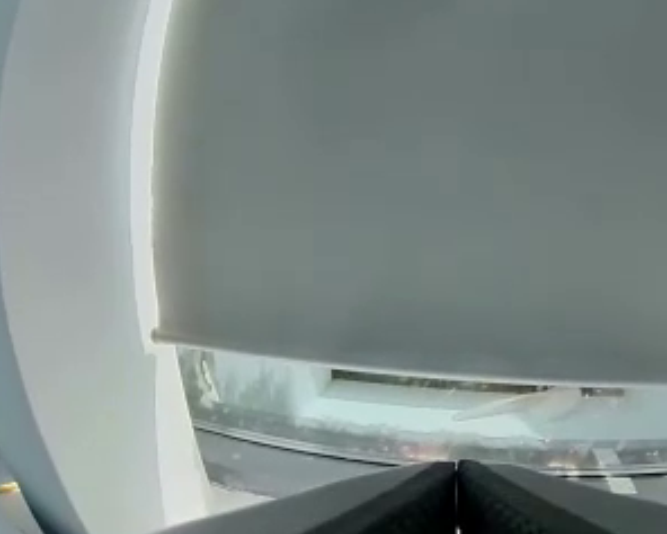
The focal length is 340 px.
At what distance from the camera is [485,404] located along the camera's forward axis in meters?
0.60

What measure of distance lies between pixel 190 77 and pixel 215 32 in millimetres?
54

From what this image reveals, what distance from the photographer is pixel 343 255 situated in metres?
0.30

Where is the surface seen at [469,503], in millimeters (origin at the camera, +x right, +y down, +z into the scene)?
(36, 72, 83)

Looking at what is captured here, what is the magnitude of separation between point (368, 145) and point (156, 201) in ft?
0.86

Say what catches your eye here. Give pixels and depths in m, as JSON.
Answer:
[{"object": "grey blind", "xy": [481, 66], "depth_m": 0.240}]

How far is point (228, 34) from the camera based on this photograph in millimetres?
343

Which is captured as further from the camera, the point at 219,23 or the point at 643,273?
the point at 219,23

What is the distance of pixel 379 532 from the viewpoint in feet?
0.22

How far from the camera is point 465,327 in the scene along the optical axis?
10.07 inches

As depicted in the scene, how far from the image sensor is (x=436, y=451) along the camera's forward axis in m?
0.48

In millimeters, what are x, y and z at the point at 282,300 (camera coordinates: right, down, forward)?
(-48, 31, 331)

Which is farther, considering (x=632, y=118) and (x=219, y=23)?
(x=219, y=23)

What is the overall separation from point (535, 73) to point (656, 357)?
0.857 ft

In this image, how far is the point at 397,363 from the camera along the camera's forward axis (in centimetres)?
28.3

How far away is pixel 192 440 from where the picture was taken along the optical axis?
19.87 inches

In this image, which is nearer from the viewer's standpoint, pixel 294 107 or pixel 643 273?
pixel 643 273

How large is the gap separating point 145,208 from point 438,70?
0.35 meters
